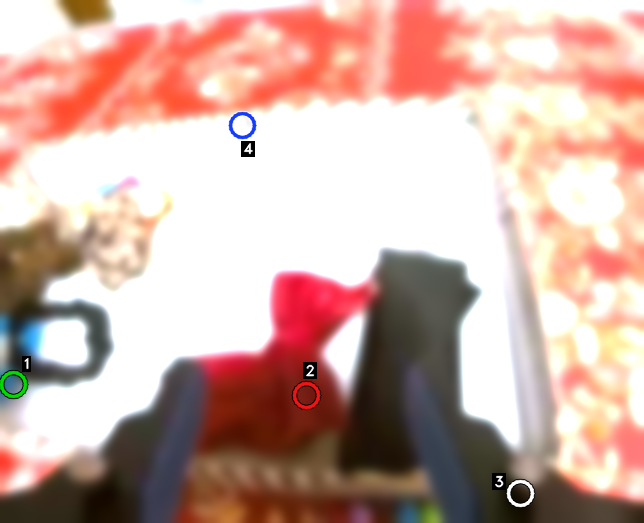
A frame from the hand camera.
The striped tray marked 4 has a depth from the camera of 32.2 cm.
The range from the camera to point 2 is 18.8 cm.
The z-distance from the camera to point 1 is 23.3 cm.
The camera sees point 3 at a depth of 7.3 cm.
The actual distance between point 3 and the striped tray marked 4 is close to 29.2 cm.
